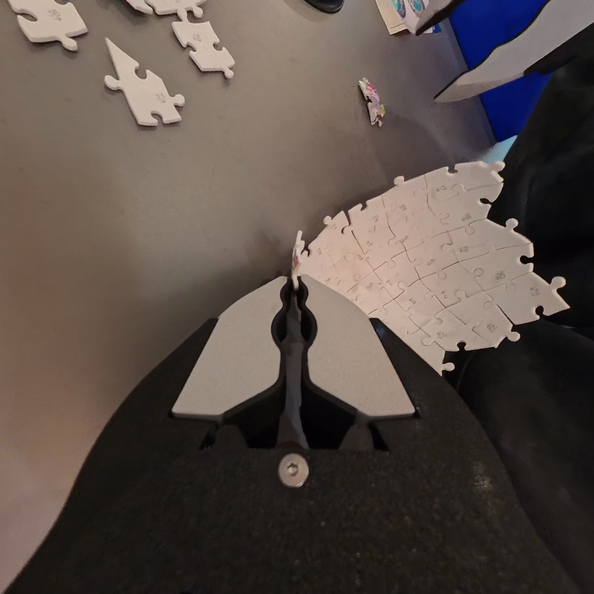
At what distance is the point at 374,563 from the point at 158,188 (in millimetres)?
163

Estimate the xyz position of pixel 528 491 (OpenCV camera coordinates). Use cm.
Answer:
(19.4, 16.3, 20.9)

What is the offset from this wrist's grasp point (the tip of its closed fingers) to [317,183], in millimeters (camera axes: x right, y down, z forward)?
(18, -79, 52)

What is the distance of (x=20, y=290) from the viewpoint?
0.333 ft

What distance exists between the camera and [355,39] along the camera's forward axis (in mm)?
244

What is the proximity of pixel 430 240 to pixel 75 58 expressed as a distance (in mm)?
220

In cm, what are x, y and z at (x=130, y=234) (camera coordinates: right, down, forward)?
(-8.3, -3.1, 12.4)

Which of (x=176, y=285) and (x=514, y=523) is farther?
(x=176, y=285)

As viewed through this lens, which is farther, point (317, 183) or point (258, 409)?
point (317, 183)

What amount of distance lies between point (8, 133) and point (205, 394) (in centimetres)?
14.1

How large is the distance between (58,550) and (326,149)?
0.240m

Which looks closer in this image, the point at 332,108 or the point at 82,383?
the point at 82,383

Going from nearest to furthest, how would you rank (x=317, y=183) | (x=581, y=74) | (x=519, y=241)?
(x=519, y=241), (x=317, y=183), (x=581, y=74)

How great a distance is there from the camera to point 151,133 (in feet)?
0.444

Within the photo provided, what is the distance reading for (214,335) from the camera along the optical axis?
3.43 inches

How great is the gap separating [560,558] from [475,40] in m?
0.602

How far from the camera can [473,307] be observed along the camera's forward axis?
162 mm

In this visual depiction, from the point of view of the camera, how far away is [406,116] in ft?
0.909

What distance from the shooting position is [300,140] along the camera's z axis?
0.191 meters

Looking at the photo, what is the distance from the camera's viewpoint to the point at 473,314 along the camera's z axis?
162mm

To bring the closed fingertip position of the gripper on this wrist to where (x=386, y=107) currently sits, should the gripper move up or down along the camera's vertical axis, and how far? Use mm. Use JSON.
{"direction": "up", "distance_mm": 187}

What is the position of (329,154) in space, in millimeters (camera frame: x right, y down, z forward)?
(26, -118, 206)

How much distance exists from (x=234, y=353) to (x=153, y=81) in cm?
15.9

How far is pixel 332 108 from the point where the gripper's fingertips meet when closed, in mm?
171

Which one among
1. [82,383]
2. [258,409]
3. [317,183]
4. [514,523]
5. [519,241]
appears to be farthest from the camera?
[317,183]

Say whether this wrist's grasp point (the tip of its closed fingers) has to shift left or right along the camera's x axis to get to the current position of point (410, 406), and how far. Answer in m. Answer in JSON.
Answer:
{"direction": "right", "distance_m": 0.031}

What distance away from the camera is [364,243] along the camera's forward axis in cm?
18.1
